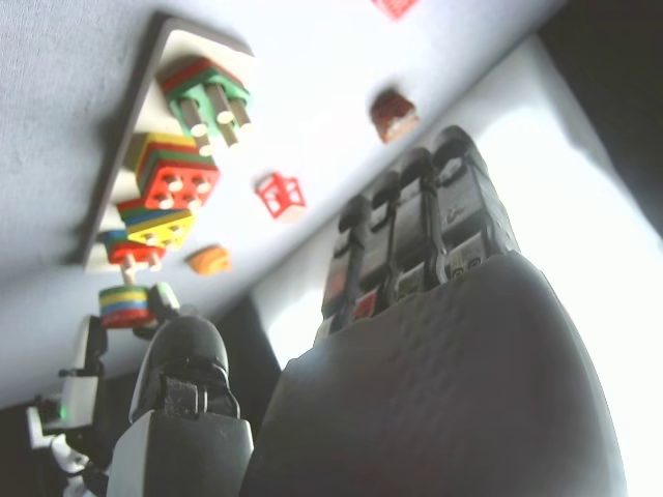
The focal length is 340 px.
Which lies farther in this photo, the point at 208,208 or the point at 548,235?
the point at 548,235

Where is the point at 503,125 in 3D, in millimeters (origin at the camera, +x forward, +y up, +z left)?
(455, 179, -207)

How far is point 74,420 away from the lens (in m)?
0.289

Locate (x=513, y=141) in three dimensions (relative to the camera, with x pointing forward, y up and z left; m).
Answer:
(0.454, 0.158, -0.219)

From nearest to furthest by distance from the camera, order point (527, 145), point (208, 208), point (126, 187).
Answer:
point (126, 187), point (208, 208), point (527, 145)

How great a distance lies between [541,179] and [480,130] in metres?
0.106

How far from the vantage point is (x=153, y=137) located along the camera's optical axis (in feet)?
0.672

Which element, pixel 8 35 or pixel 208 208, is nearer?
pixel 8 35

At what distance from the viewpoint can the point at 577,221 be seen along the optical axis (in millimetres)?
437

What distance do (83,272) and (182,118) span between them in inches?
9.76

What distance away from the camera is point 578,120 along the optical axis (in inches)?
16.65

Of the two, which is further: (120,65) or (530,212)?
(530,212)

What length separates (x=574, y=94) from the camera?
0.421 m

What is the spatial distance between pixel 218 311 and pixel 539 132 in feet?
2.091

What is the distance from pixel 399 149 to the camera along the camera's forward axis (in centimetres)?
45.7

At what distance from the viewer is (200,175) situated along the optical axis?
21.4cm

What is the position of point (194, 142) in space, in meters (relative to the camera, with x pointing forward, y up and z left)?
(0.211, 0.073, 0.098)

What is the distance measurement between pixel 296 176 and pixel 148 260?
0.162 meters

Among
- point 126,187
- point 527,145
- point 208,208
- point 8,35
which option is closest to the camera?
point 8,35

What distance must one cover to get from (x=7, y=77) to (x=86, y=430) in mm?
288

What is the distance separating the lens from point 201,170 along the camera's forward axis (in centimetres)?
21.3

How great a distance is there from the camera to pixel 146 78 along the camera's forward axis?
6.87 inches

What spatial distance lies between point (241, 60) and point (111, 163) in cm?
11.6
